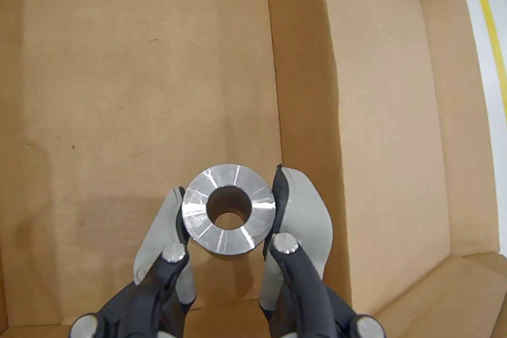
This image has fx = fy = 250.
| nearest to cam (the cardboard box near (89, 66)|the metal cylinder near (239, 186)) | metal cylinder |
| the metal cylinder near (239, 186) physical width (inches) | 1.5 |
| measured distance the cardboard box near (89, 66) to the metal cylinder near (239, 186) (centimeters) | 15.2 |
